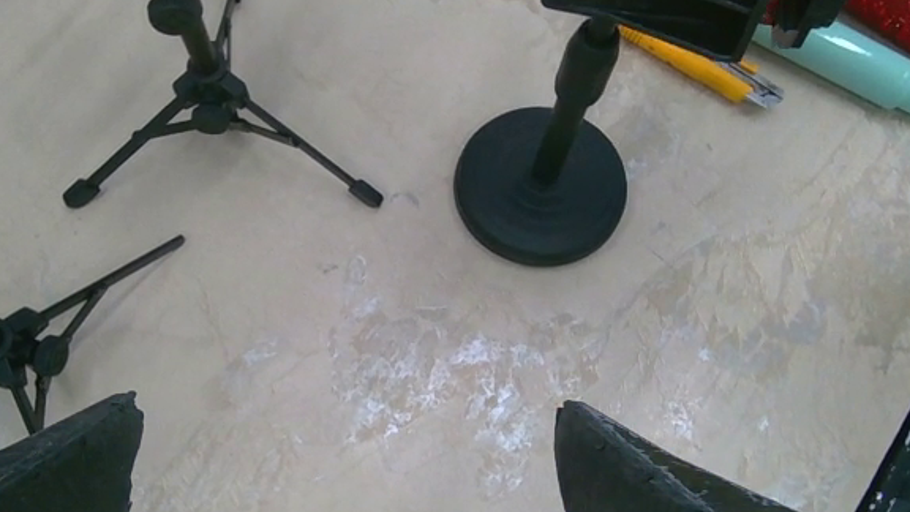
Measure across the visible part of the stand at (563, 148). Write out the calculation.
Real size ≈ 9.1 cm
Opposite edges: (524, 109), (623, 207)
Apparent size = √((623 - 524)² + (207 - 109)²) = 139 px
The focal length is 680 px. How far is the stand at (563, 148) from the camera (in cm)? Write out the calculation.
Distance = focal length × real size / apparent size = 680 × 9.1 / 139 = 44.5 cm
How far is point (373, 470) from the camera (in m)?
0.40
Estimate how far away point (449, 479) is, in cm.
40.2
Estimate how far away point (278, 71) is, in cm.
46.7
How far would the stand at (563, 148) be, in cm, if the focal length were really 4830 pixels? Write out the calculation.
Distance = focal length × real size / apparent size = 4830 × 9.1 / 139 = 316.2 cm
